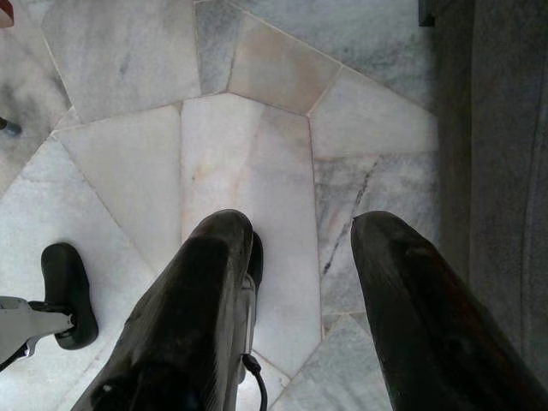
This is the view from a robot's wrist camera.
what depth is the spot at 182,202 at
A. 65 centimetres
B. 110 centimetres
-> A
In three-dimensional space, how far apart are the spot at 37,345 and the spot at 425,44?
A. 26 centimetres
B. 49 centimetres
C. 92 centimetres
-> C
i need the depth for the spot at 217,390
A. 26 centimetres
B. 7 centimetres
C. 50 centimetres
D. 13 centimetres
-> B
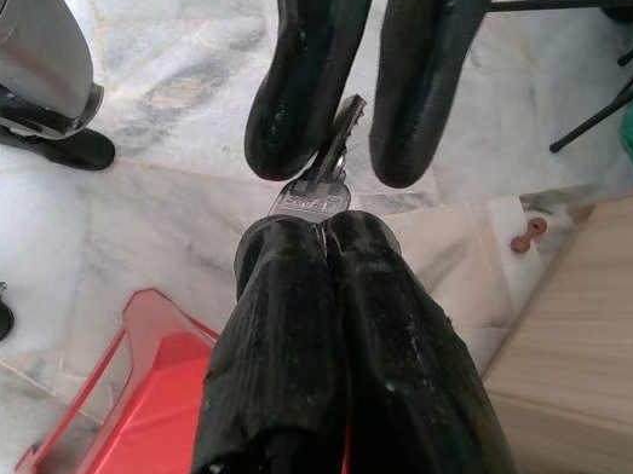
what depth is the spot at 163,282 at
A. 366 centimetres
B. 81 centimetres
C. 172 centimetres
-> B
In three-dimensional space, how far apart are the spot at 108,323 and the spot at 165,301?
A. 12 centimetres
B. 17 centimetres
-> A
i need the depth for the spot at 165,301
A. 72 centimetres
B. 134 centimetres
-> A
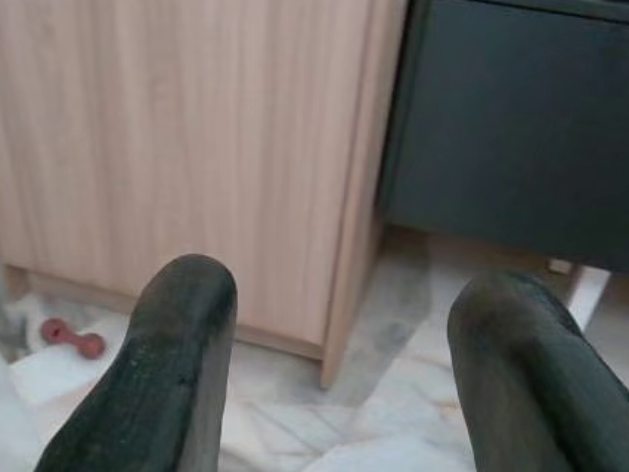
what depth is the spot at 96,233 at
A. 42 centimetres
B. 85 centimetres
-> B
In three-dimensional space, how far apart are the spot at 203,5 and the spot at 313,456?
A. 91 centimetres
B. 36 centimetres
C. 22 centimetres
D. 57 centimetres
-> D
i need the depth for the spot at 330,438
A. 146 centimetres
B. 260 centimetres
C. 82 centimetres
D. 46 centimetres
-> C
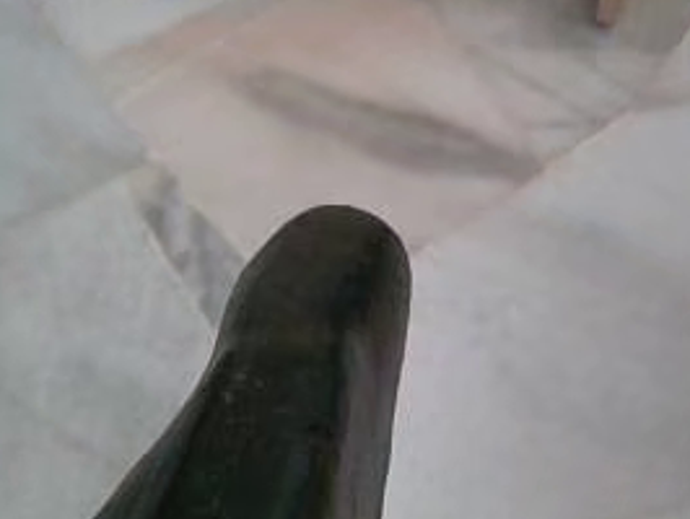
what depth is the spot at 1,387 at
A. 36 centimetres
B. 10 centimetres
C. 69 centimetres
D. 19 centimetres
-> C
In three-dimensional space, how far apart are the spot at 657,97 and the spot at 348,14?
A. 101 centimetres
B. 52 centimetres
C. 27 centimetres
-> C
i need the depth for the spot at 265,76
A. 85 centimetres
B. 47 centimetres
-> A
